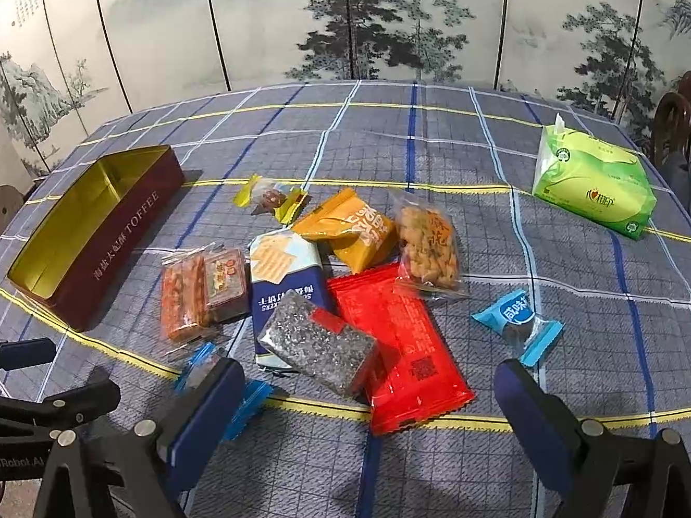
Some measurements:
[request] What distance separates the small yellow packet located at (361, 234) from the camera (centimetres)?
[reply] 22.7 cm or so.
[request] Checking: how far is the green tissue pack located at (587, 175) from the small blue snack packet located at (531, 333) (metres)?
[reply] Around 0.181 m, point to point.
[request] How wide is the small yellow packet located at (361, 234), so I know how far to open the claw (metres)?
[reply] Close to 0.043 m.
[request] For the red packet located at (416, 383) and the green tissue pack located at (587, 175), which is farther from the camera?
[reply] That's the green tissue pack.
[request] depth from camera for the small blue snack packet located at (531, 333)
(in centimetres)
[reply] That's 18.2 cm.
